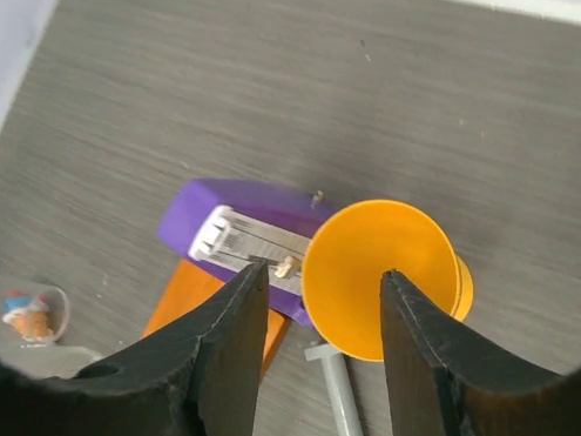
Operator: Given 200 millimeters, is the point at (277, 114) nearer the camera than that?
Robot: no
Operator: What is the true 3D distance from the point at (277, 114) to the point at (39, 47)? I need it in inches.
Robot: About 13.9 inches.
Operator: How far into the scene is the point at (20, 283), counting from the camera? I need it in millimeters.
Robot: 576 millimeters.
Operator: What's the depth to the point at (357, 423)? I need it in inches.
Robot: Approximately 15.5 inches.
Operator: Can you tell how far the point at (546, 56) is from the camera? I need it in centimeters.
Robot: The point at (546, 56) sits about 40.5 centimeters away.
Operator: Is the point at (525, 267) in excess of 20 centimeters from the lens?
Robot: yes
